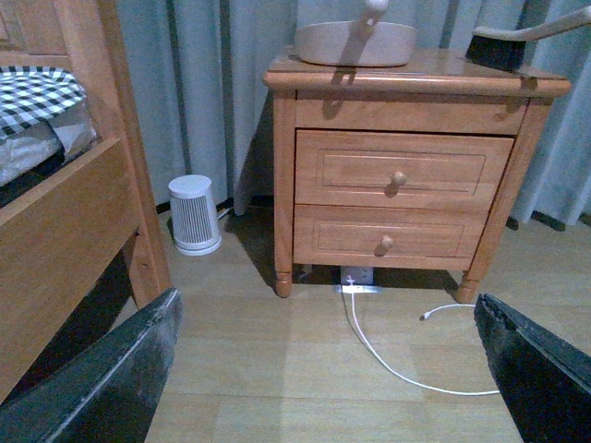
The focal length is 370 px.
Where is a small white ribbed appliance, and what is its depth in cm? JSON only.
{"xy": [196, 231], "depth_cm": 98.9}
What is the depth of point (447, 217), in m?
0.709
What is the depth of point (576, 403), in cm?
6.9
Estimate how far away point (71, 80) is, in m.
0.523
